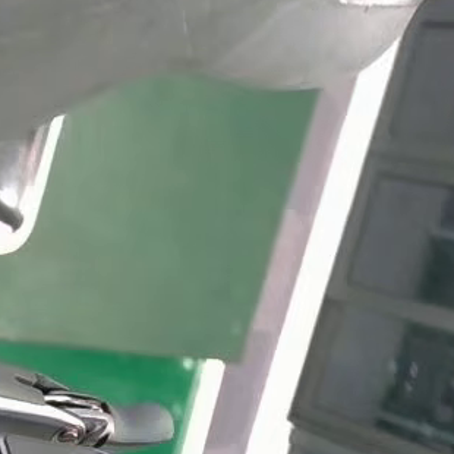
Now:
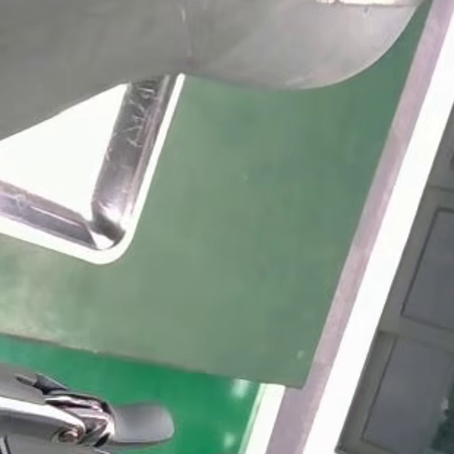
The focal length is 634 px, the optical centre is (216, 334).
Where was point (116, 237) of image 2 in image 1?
[15, 223]
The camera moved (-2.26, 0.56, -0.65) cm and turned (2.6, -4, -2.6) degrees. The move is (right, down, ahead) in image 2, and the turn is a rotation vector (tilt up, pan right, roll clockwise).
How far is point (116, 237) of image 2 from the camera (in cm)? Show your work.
In image 1: (15, 223)
Lens distortion: small
Corrected for the turn = (15, 223) rotated by (-2.6, 4, 2.6) degrees = (68, 246)
Disparity in x = 68 - 116 = -48 px
Pixels from centre = 68 - 216 = -148 px
Depth = (focal length · move right - pixels from centre · move ahead) / disparity = (634 · (-2.26) - (-148) · (-0.65)) / (-48) = (-1432.84 - 96.2) / (-48) = -1529.04 / (-48) = 31.9 cm
